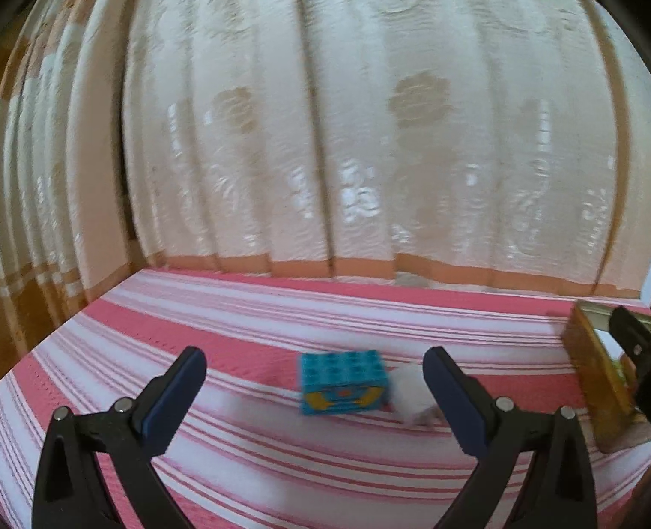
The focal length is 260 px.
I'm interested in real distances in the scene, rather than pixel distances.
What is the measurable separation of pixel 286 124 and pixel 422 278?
11.47 inches

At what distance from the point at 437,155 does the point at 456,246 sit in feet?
0.422

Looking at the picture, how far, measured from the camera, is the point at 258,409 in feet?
0.596

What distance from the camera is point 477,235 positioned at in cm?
32.0

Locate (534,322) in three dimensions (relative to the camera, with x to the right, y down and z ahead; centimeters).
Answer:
(28.9, 7.5, 26.8)

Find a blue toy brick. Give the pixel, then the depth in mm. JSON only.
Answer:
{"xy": [343, 383], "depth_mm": 166}

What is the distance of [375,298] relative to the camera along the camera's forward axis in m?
0.346

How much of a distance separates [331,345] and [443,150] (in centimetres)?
27.6

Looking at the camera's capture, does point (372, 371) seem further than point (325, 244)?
No

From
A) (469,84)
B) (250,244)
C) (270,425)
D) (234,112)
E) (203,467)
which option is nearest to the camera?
(203,467)

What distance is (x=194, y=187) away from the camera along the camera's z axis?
36.2 centimetres

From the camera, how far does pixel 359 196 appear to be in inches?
12.64

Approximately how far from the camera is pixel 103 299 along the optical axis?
33.0 centimetres

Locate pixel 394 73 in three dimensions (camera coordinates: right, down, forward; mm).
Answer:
(98, -263, 283)

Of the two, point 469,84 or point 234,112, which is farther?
point 234,112

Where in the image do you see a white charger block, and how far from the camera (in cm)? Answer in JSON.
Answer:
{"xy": [412, 395], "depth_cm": 17.2}

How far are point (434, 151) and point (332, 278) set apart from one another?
23.2cm

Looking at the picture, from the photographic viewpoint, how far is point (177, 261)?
0.432 m

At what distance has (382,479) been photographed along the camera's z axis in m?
0.126
